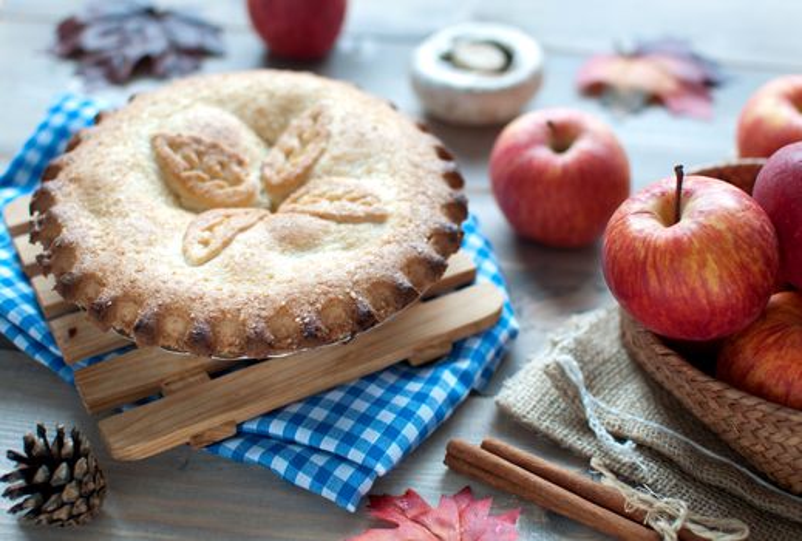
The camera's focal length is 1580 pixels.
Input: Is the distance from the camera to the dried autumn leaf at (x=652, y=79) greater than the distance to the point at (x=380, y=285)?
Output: yep
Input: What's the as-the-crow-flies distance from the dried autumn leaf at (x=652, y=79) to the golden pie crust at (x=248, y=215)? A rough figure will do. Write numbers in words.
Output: three hundred sixty-three millimetres
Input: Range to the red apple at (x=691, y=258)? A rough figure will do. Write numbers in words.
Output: seven hundred twenty-eight millimetres
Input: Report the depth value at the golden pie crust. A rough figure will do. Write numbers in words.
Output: eight hundred six millimetres
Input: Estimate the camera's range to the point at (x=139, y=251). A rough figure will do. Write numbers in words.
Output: seven hundred eighty-one millimetres
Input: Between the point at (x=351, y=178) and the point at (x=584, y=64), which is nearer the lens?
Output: the point at (x=351, y=178)
